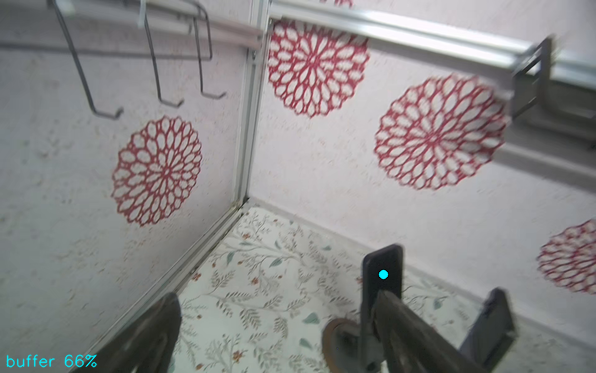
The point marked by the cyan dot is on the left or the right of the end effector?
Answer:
right
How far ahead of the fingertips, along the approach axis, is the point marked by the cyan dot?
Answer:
approx. 0.118m
